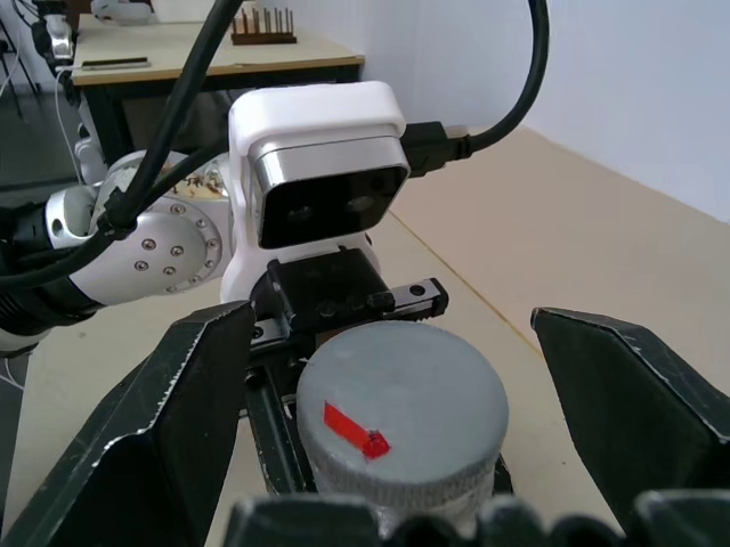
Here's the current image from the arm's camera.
- range delta the surface at (307, 394) minus the surface at (645, 365): 3.3 cm.
- the grey lid at (399, 399) camera range: 9.9 cm.
- est. distance the surface at (316, 153) to the grey lid at (399, 399): 6.4 cm.
- the surface at (362, 287) to the surface at (383, 162) dist: 4.5 cm.
- relative depth the surface at (362, 287) wrt the surface at (316, 153): 3.3 cm.
- point-to-point distance the surface at (615, 329)–the surface at (645, 365): 0.9 cm.
